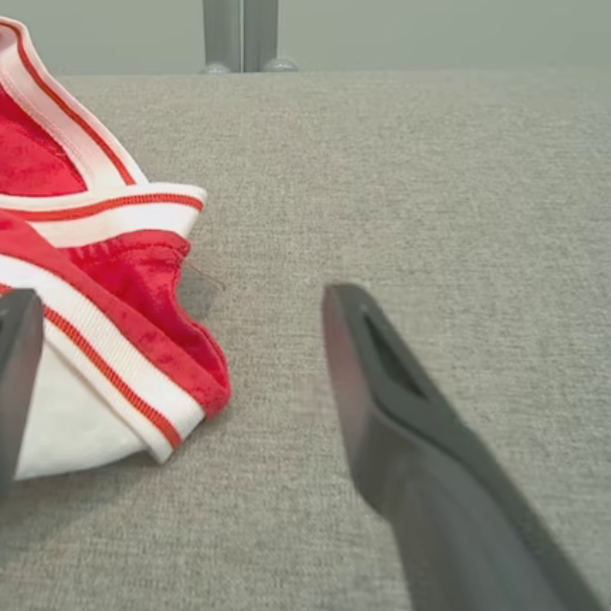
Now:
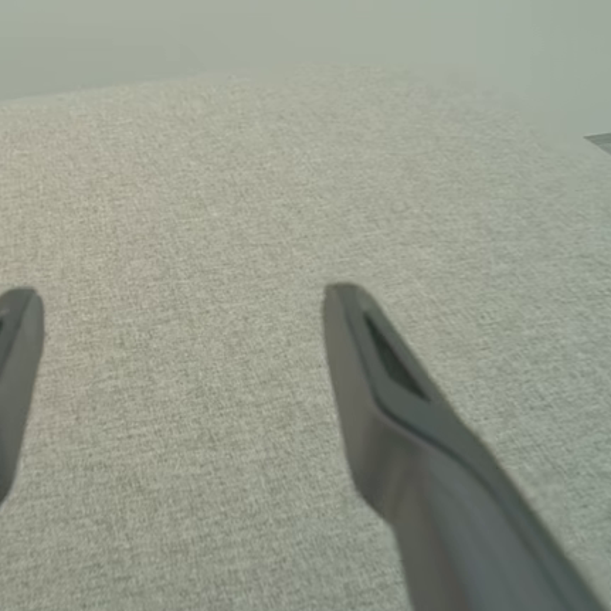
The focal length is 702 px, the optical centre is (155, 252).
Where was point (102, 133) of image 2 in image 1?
[521, 144]
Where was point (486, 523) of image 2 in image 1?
on the gripper
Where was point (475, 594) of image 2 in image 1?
on the gripper
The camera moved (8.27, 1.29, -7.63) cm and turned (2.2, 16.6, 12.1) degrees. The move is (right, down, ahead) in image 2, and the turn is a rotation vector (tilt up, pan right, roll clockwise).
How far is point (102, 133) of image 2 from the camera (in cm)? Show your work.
Match in image 1: (521, 144)
Lens distortion: small
Corrected for the turn = (521, 144) rotated by (-2.2, -16.6, -12.1) degrees = (266, 133)
Disparity in x = 266 - 102 = 164 px
Pixels from centre = 266 - 155 = 111 px
Depth = (focal length * move right - pixels from centre * move ahead) / disparity = (702 * 8.27 - 111 * (-7.63)) / 164 = (5805.54 - (-846.93)) / 164 = 6652.47 / 164 = 40.6 cm
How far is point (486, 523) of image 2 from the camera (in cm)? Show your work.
Match in image 1: it moves with the camera, so can't triangulate
Estimated depth: about 6.8 cm
